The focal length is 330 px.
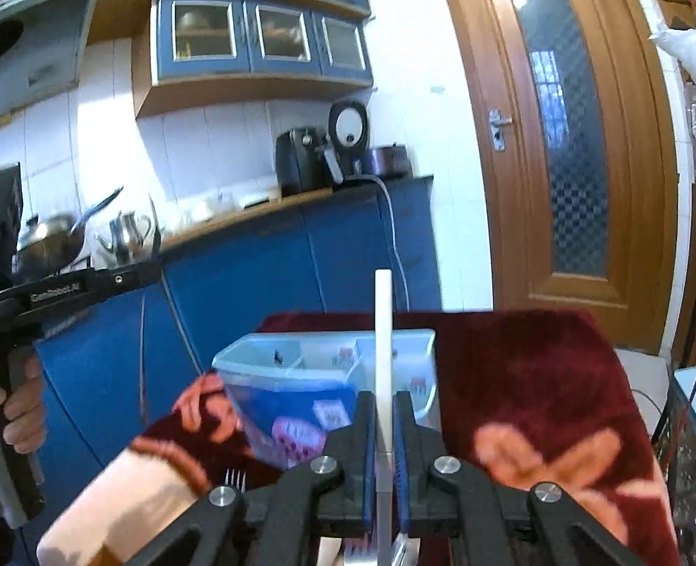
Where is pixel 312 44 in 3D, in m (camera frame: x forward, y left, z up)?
(1.175, 0.182, 1.056)

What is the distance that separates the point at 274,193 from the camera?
3.967ft

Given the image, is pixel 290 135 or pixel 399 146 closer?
pixel 290 135

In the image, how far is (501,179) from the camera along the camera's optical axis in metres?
1.250

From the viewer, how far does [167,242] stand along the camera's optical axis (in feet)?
2.297

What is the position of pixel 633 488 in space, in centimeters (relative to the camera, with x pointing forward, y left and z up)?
(14.6, -22.3, -15.7)

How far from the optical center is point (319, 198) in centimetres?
102.3

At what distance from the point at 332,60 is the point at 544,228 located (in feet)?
3.946

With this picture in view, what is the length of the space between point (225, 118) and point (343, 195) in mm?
704

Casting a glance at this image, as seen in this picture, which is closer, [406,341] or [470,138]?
[406,341]

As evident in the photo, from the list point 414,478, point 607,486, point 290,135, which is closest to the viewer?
point 414,478

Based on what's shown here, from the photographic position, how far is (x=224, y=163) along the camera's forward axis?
4.260 feet

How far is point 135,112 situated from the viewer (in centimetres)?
95.2

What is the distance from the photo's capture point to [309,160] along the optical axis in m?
1.233

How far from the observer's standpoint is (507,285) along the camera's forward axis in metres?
1.392

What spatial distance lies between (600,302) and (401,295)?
89.7 centimetres

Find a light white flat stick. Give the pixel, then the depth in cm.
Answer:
(383, 353), 12.4 cm

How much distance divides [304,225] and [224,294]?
0.338 meters

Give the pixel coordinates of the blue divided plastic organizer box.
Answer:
[326, 375]
